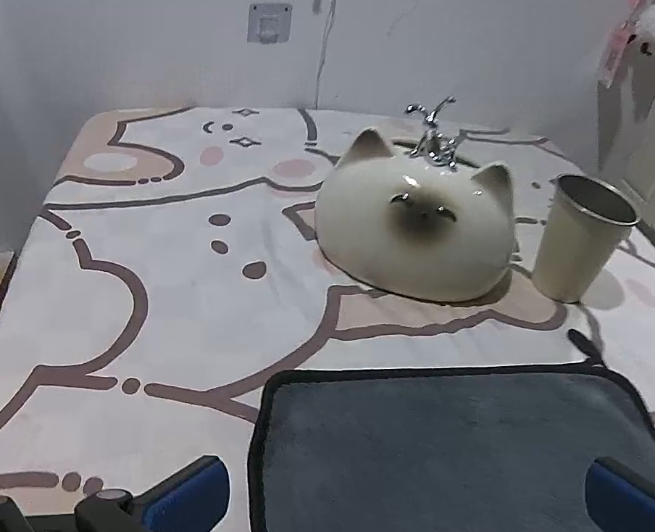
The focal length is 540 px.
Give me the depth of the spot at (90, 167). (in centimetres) 57.3
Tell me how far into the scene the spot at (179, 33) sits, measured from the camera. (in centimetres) 66.5
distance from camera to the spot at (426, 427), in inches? 13.0
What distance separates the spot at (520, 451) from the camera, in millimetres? 320
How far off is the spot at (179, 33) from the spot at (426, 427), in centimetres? 59.8
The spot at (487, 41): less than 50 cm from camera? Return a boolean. False
